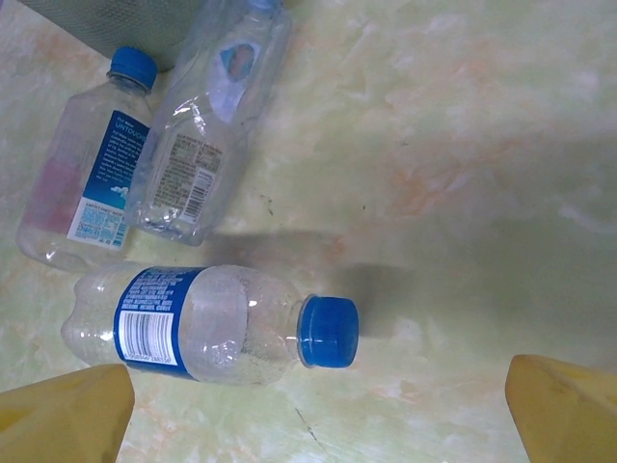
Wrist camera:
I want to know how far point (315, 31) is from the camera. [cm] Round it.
About 25 centimeters
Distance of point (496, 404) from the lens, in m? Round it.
About 0.15 meters
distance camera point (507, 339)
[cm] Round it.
About 16 centimeters
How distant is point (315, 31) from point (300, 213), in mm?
About 125 millimeters
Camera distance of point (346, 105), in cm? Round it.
About 22 centimeters
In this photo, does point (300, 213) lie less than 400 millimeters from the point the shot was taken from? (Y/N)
Y
